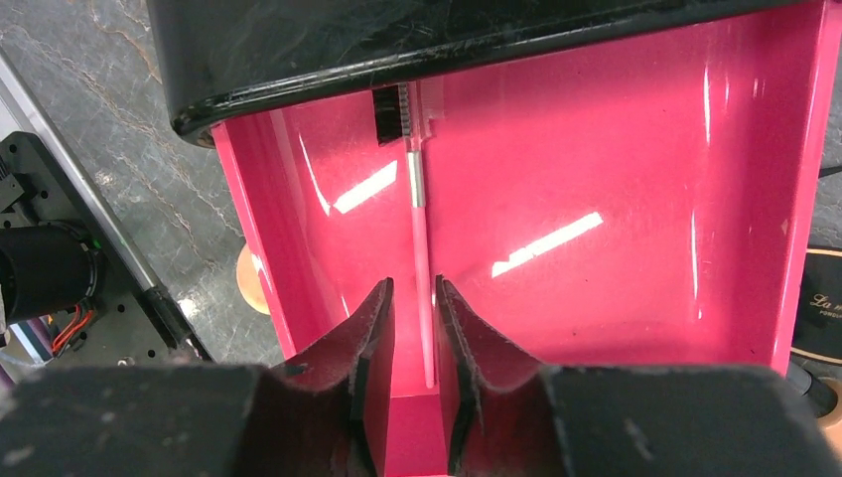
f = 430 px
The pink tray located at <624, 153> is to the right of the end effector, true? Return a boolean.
True
